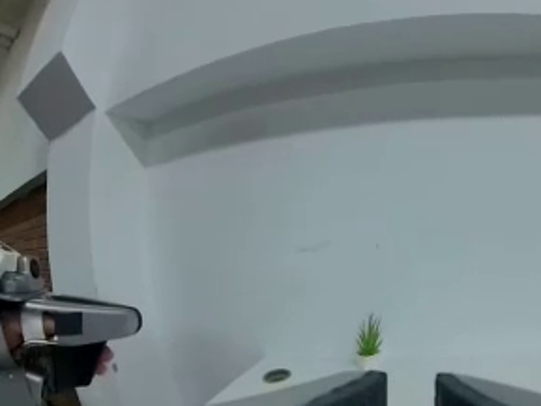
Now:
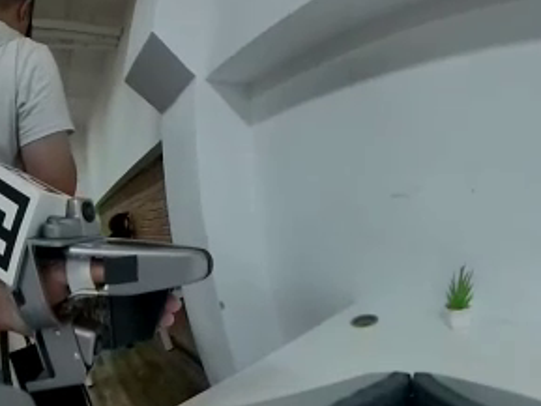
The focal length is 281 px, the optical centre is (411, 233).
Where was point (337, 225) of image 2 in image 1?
[240, 279]
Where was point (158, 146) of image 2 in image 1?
[40, 177]
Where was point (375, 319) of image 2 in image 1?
[287, 372]
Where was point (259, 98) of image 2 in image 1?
[159, 139]
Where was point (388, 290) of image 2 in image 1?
[293, 343]
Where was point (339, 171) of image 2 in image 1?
[243, 224]
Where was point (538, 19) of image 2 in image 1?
[436, 101]
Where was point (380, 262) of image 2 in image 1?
[286, 316]
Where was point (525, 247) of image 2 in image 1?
[421, 296]
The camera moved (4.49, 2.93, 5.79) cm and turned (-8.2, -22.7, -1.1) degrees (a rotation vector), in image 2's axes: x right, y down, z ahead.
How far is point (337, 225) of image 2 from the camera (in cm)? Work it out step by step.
Same point in image 1: (240, 279)
Lens distortion: too large to triangulate
Estimated depth: about 76.4 cm
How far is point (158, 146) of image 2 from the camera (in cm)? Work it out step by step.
Same point in image 1: (40, 177)
Lens distortion: too large to triangulate
Estimated depth: about 114.0 cm
